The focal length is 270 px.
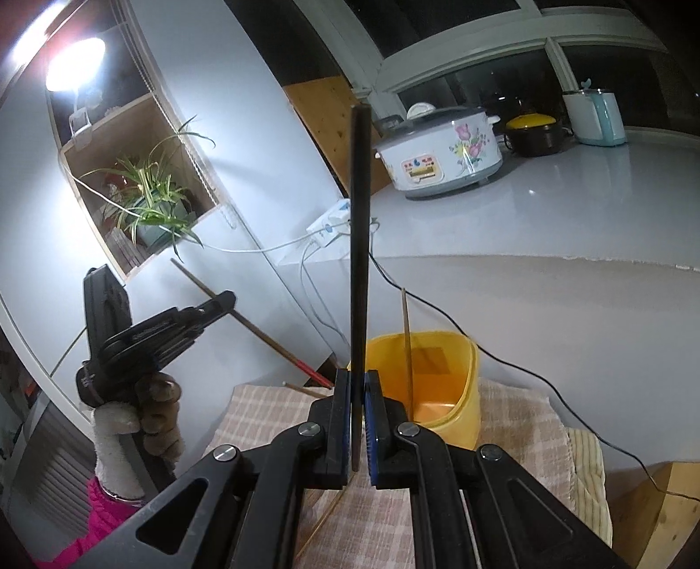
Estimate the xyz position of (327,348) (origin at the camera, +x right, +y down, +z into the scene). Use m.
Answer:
(-0.066, 0.191, 0.792)

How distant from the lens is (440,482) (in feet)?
0.17

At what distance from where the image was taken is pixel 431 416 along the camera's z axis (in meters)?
0.33

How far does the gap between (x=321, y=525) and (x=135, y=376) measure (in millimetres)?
296

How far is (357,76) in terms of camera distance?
0.85 m

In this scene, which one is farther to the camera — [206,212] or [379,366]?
[206,212]

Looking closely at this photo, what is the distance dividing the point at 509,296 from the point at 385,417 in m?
0.26

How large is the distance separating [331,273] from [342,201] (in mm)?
177

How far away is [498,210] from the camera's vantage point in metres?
0.35

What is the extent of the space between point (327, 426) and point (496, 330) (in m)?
0.31

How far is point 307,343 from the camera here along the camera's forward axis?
2.444 feet

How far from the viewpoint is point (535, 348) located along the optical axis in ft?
0.94

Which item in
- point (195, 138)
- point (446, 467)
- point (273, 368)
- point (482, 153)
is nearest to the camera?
point (446, 467)

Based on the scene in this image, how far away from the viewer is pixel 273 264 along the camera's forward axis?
2.167 ft

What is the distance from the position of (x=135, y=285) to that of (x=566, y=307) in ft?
2.39

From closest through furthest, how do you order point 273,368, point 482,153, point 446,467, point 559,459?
1. point 446,467
2. point 559,459
3. point 482,153
4. point 273,368

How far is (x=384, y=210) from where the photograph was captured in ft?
1.98

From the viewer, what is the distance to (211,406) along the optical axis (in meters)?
0.56

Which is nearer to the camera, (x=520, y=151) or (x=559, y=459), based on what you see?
(x=559, y=459)

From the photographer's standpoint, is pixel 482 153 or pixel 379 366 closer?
pixel 379 366

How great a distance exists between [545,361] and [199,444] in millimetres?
760

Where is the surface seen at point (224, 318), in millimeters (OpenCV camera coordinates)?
(-297, 77, 586)

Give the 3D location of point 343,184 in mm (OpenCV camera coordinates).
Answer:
(-20, -300, 771)
